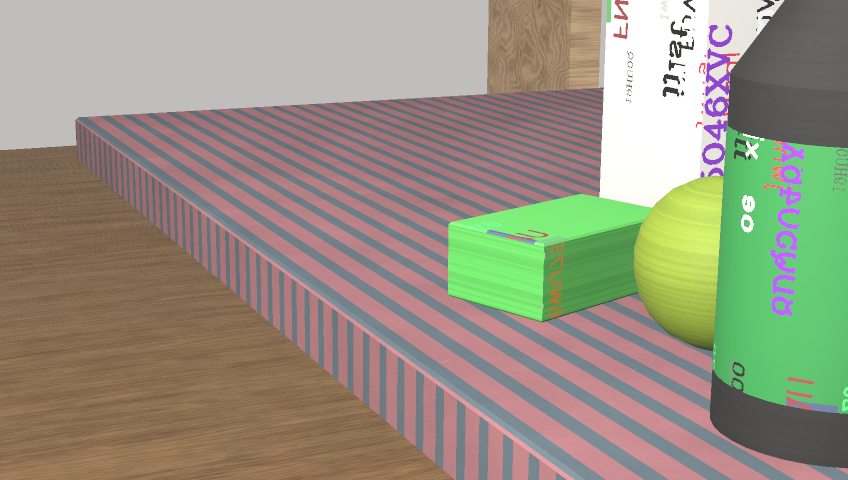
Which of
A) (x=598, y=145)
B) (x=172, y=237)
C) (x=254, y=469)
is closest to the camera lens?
(x=172, y=237)

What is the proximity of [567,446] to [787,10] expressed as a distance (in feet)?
0.421

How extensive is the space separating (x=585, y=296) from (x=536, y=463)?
0.438 ft

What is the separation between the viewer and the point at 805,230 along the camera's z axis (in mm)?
353

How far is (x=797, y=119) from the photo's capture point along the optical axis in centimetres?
34.9

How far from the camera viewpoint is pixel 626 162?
1.900ft

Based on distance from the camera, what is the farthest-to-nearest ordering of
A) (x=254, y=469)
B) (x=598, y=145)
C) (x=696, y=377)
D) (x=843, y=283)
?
1. (x=254, y=469)
2. (x=598, y=145)
3. (x=696, y=377)
4. (x=843, y=283)

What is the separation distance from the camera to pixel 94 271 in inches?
123.43

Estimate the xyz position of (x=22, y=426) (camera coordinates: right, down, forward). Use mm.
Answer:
(-637, 296, 2224)

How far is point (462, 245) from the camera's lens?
0.506 m

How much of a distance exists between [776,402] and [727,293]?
0.032 m

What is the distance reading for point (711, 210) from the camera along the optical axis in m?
0.433

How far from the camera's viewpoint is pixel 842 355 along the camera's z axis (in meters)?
0.357

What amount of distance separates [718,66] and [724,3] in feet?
0.077

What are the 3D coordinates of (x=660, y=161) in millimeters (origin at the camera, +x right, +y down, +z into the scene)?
(94, -31, 557)

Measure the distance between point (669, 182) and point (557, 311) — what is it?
94mm

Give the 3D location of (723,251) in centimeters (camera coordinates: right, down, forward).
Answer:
(8.1, 0.3, 38.0)

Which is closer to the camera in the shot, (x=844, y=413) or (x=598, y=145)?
(x=844, y=413)

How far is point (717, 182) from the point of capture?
445mm

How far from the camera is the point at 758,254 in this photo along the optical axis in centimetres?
36.4

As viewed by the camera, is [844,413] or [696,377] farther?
[696,377]

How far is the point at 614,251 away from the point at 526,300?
0.136ft
